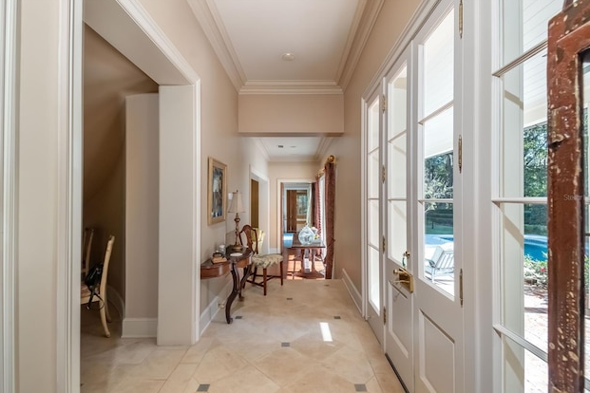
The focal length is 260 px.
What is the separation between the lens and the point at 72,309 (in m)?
0.98

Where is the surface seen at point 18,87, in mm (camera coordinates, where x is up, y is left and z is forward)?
(350, 889, 833)

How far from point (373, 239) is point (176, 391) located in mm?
1980

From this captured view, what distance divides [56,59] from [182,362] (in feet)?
6.92

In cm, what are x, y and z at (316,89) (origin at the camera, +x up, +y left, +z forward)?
(156, -32, 380)

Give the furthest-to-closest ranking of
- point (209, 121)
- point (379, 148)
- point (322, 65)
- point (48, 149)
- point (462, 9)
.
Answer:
point (322, 65) > point (209, 121) > point (379, 148) > point (462, 9) > point (48, 149)

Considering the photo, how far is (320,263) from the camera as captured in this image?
7.14 metres

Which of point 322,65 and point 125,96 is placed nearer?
point 125,96

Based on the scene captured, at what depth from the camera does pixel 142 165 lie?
2434mm

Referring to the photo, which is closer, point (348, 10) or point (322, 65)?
point (348, 10)

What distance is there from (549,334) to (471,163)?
2.20 feet

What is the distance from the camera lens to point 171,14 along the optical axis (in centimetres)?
183

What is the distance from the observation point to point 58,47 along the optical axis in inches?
36.4

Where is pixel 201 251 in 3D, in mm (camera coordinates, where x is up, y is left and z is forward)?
(-516, 882, 2459)

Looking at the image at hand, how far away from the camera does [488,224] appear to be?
96cm

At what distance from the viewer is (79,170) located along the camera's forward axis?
101cm

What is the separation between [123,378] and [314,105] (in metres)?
3.62

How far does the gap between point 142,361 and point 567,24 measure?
2839 mm

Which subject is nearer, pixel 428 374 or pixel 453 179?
pixel 453 179

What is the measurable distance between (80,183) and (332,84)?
3419 mm

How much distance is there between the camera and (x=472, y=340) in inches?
40.7

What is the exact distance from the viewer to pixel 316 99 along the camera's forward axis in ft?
12.6

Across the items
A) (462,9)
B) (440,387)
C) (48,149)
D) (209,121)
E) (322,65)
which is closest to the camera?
(48,149)
